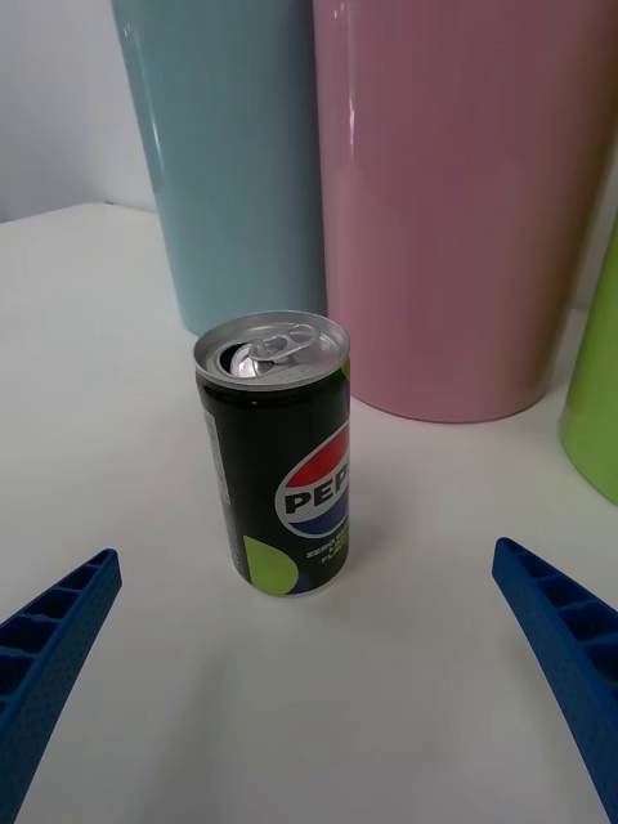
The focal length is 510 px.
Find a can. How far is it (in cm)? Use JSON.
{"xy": [273, 452], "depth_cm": 15.8}
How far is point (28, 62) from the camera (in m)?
0.768
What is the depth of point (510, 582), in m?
0.134
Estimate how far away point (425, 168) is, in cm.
22.0
